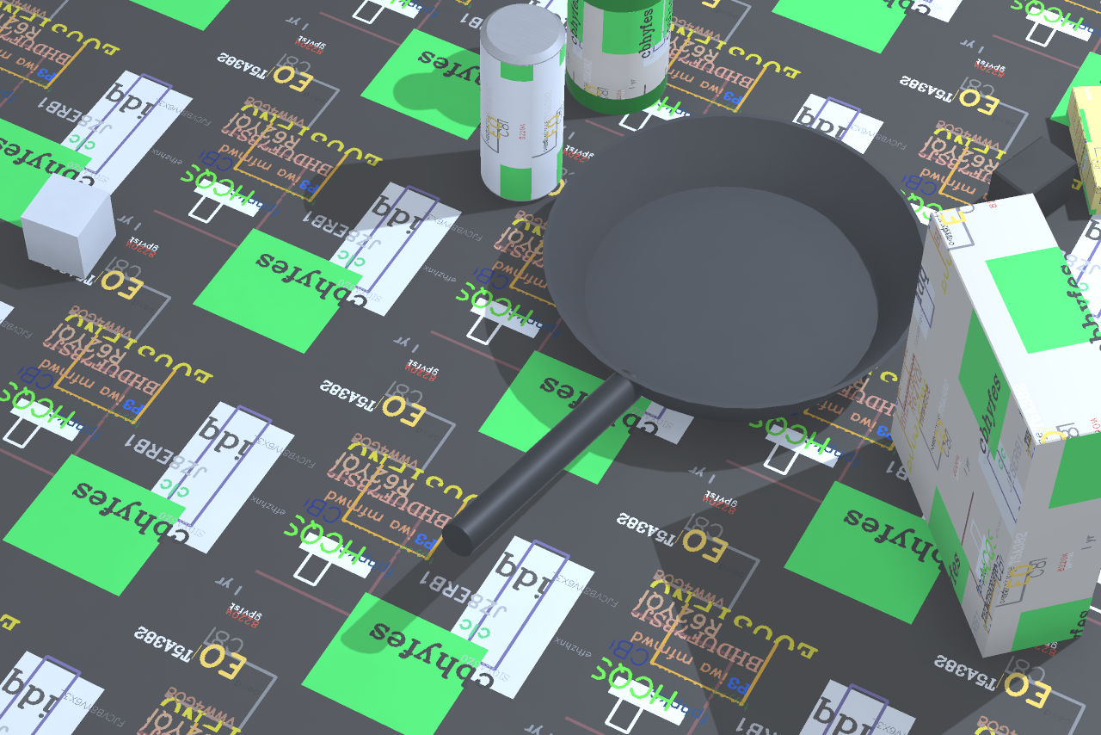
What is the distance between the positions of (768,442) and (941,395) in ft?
0.482

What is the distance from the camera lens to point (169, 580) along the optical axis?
1.678 metres

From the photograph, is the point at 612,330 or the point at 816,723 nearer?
the point at 816,723

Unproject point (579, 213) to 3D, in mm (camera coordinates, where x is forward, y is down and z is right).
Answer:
(1820, -97, 18)

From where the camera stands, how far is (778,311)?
180.5 centimetres

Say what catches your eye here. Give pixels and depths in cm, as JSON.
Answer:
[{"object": "can", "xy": [522, 101], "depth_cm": 178.4}, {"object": "box", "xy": [1005, 423], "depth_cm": 153.3}]

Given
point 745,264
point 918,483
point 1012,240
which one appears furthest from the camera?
point 745,264

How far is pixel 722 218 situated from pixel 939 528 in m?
0.278

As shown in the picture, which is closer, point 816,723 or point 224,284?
point 816,723

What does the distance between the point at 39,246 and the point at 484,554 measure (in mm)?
360

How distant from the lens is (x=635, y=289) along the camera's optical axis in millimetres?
1814

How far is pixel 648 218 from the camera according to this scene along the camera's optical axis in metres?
1.851

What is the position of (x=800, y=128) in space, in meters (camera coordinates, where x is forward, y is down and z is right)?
(1.846, -0.153, 0.161)

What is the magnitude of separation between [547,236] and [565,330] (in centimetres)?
6.0

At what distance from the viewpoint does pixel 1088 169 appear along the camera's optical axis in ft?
6.104

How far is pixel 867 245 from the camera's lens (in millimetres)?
1833

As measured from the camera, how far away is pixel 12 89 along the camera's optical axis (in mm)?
1918

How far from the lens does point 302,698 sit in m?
1.630
